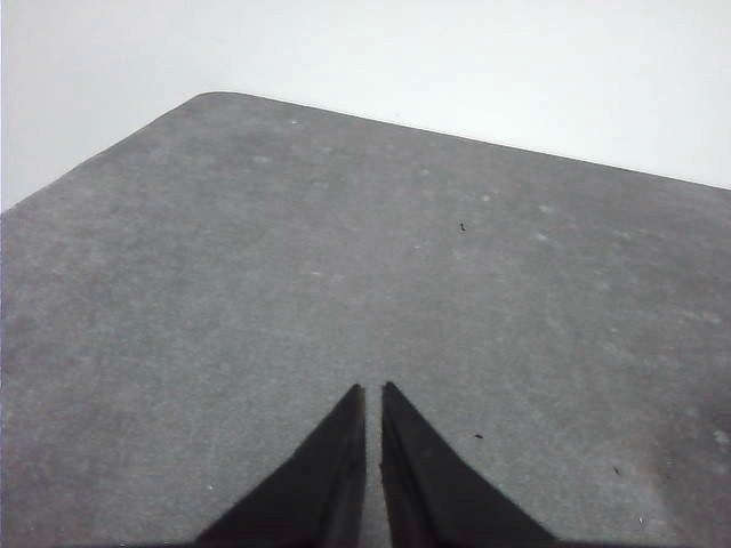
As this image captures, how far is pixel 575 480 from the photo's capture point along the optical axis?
0.874 ft

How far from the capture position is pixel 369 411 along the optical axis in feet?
0.919

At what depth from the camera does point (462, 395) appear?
0.993ft

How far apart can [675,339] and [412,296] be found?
200 millimetres

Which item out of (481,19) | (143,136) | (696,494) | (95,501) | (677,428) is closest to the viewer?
(95,501)

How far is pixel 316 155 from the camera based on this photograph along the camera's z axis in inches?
22.67

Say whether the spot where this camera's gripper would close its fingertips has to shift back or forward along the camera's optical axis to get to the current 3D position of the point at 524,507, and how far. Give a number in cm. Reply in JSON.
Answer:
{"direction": "forward", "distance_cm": 12.5}

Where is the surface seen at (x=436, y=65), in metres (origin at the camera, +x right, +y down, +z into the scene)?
(0.080, -0.267, 0.663)

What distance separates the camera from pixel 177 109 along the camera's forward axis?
63.8 cm

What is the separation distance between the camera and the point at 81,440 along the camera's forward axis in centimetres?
23.8

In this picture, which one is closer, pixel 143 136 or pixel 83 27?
pixel 143 136

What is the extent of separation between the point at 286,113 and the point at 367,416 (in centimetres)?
51.3

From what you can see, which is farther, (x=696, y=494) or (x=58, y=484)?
(x=696, y=494)

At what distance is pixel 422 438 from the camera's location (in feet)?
0.309

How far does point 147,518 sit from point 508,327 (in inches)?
9.89

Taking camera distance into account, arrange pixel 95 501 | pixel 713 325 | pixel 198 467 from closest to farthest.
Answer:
pixel 95 501
pixel 198 467
pixel 713 325

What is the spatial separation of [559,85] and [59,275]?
0.597 m

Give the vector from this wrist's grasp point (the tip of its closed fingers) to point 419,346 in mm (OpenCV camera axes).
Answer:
(28, 17, 210)

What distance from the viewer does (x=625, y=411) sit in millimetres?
315

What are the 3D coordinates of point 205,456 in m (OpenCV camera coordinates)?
(-0.078, 0.084, 0.240)

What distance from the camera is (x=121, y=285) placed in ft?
1.093

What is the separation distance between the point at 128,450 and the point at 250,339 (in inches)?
3.66

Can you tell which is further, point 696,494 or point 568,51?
point 568,51

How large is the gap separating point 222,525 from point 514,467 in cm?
22.6

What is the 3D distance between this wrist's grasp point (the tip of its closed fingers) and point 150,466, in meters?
0.158

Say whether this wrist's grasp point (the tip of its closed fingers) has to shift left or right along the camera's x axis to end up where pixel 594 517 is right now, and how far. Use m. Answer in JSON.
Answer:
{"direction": "right", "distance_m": 0.104}

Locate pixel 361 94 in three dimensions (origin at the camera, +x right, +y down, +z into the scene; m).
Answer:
(-0.017, -0.240, 0.690)
